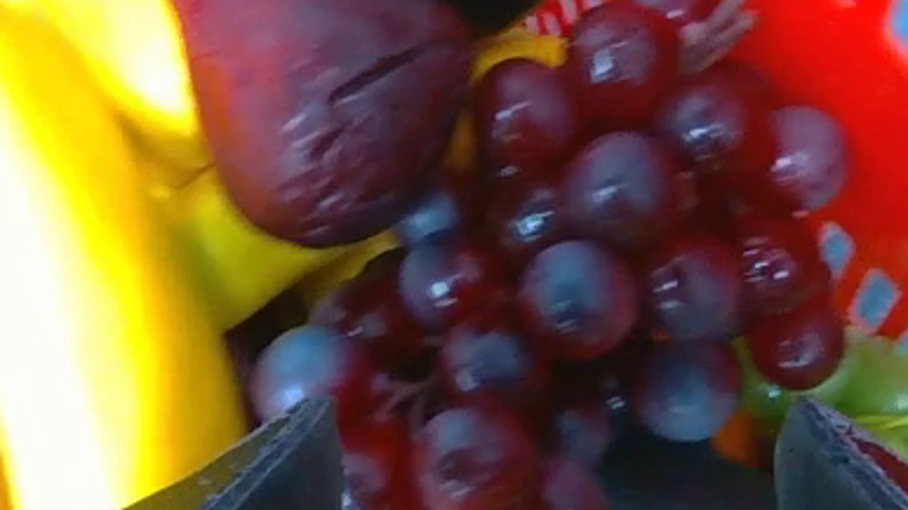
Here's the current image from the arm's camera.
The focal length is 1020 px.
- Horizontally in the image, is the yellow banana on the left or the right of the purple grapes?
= left
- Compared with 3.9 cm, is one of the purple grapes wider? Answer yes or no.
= No.
